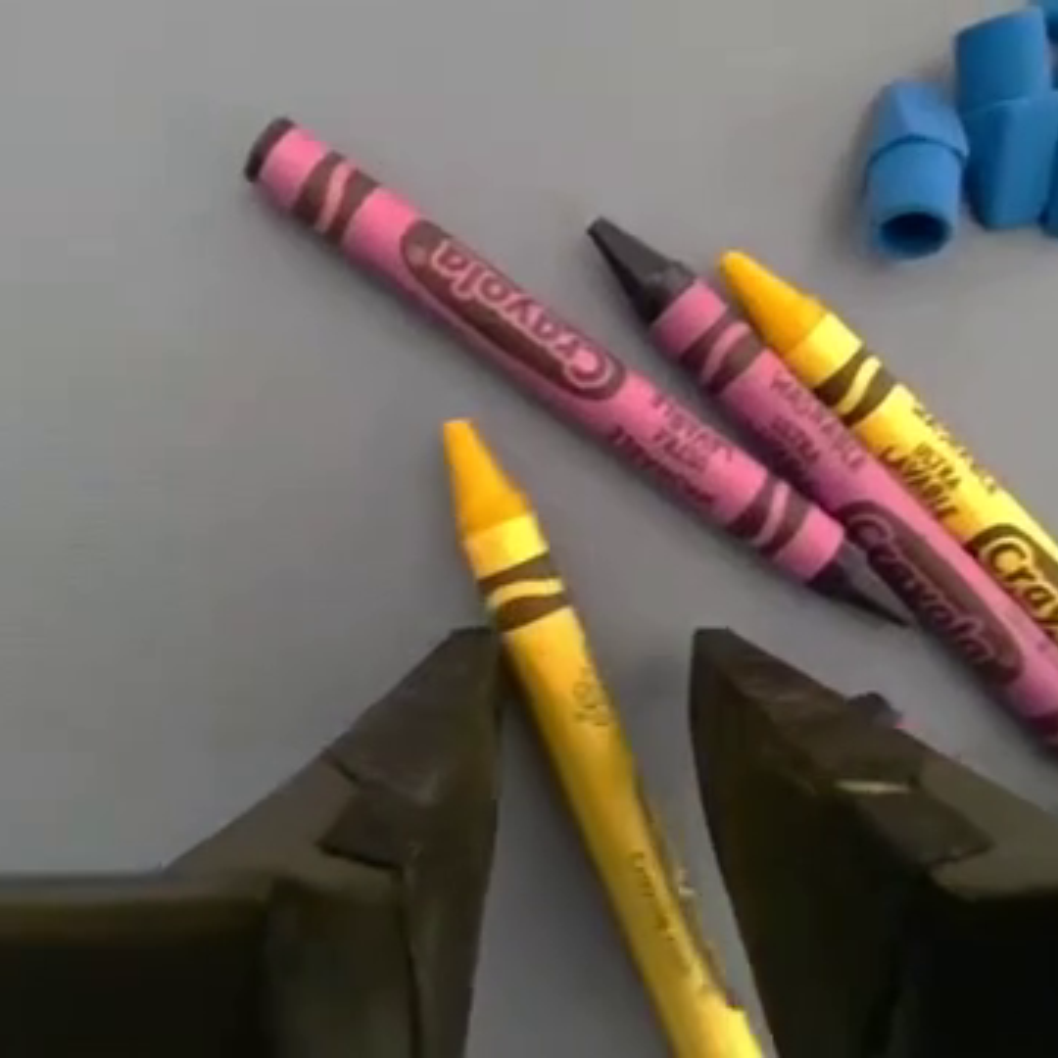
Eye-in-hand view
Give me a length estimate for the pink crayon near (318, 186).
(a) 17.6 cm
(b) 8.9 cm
(b)
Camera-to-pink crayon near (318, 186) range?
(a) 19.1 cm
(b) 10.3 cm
(b)
